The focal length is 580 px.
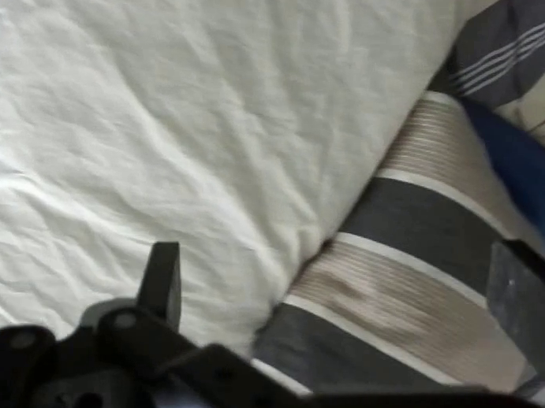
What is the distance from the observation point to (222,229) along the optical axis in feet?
1.834

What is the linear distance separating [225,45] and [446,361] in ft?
1.211

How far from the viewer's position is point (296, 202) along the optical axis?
57.5 cm

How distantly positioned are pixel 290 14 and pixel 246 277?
0.866 feet

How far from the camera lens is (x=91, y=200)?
0.507m

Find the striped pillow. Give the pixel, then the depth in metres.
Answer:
(423, 295), 0.579 metres

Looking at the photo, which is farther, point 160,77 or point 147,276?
point 160,77

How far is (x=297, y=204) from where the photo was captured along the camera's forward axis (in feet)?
1.894

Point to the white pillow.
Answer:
(192,97)

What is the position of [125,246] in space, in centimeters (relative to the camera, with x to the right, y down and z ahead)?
(-13.7, 4.0, 53.0)

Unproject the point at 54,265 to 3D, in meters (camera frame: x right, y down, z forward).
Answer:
(-0.201, 0.057, 0.523)

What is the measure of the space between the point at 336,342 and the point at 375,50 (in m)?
0.279

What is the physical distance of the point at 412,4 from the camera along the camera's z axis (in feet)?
1.720

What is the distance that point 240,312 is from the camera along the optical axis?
0.618m

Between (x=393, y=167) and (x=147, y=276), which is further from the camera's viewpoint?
(x=393, y=167)

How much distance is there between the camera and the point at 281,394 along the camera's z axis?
0.286 feet

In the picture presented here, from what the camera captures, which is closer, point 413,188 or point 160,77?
point 160,77

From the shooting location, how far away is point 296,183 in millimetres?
566

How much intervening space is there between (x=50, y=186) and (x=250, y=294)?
234 mm
